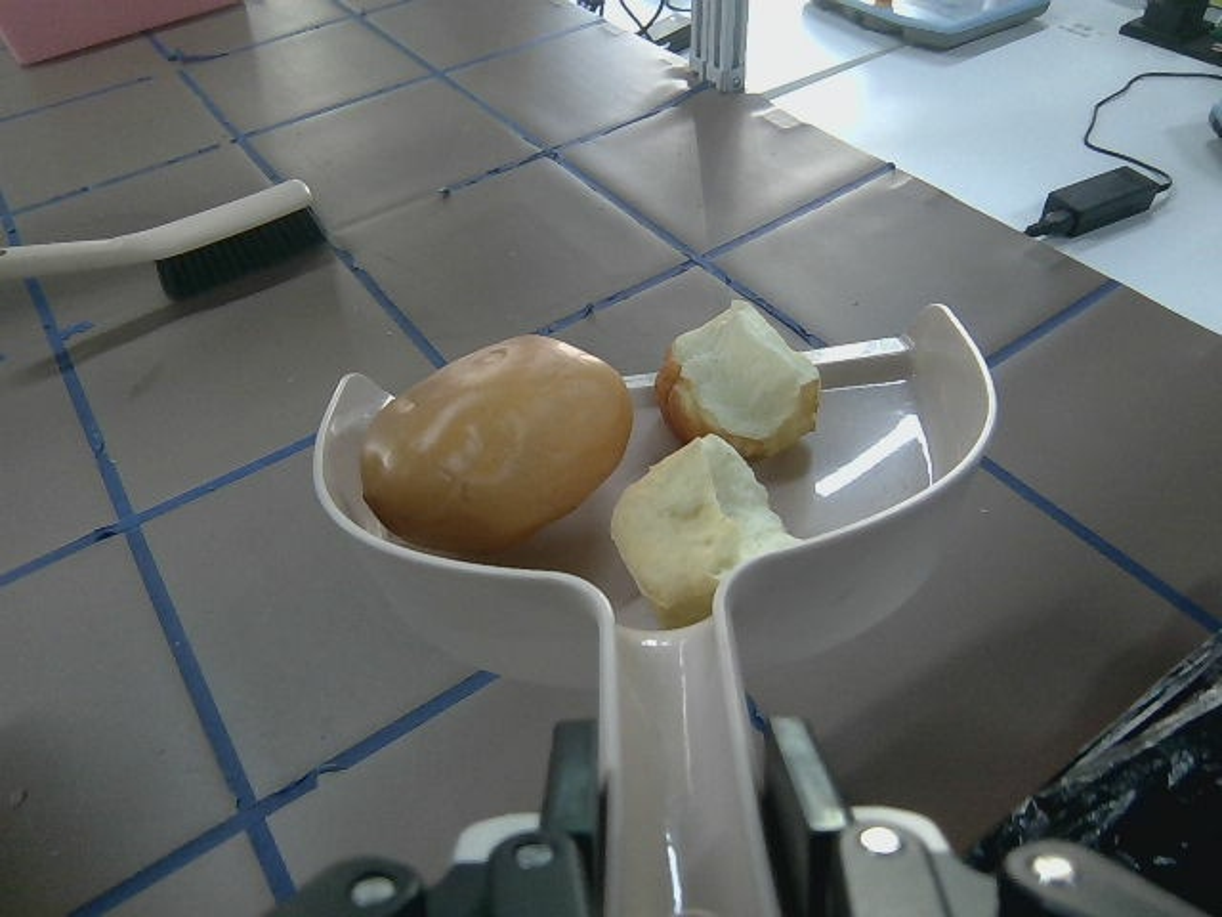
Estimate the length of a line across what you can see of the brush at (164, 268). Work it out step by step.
Real size ≈ 6.1 cm
Opposite edges: (155, 228), (171, 296)
Size in the image = √((171 − 155)² + (296 − 228)²) = 70 px
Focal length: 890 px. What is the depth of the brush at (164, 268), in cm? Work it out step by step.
Depth = focal length × real size ÷ size in the image = 890 × 6.1 ÷ 70 = 77.6 cm
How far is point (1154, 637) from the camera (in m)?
0.49
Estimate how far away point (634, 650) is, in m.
0.18
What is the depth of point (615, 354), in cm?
67.9
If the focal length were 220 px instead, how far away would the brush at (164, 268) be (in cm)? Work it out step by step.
Depth = focal length × real size ÷ size in the image = 220 × 6.1 ÷ 70 = 19.2 cm
